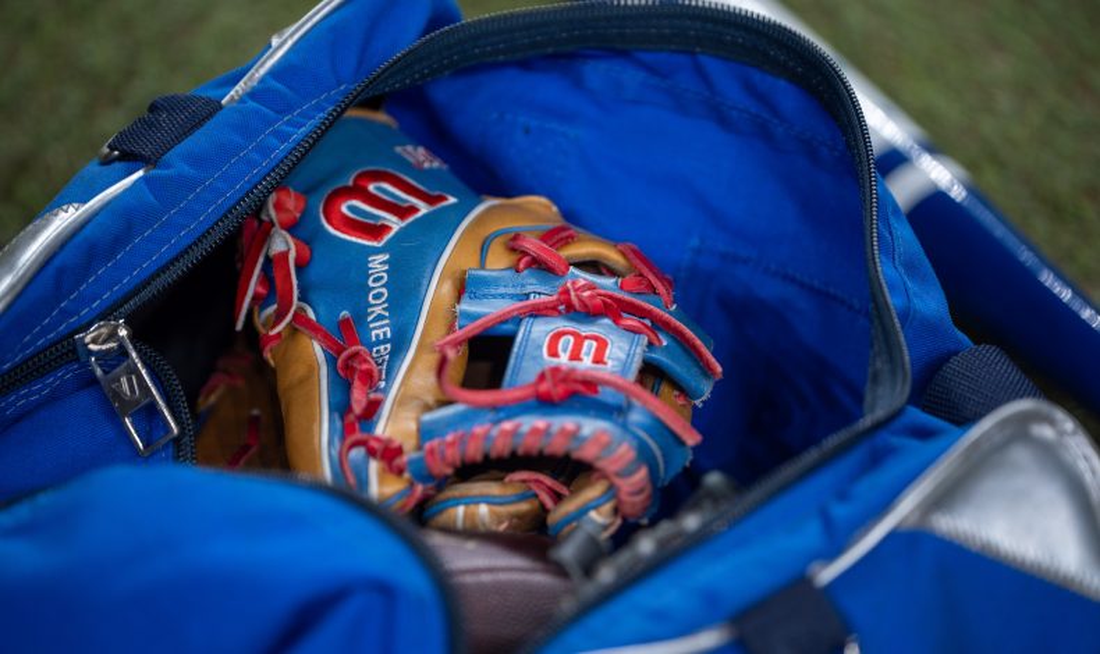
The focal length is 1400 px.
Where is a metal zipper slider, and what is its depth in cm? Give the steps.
Position in the image: (126, 380)
Opposite edges: (93, 326), (162, 445)
Span in pixels = √((162 − 93)² + (445 − 326)²) = 138 px
Physical span ≈ 6.3 cm
Depth = focal length × physical span ÷ span in pixels = 1400 × 6.3 ÷ 138 = 63.9 cm
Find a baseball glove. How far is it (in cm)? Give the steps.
Position in the image: (467, 344)
Opposite edges: (249, 223), (680, 469)
Span in pixels = √((680 − 249)² + (469 − 223)²) = 496 px
Physical span ≈ 23.0 cm
Depth = focal length × physical span ÷ span in pixels = 1400 × 23.0 ÷ 496 = 64.9 cm
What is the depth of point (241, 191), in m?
0.648
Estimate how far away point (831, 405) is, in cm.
72.1
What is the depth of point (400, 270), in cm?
66.9
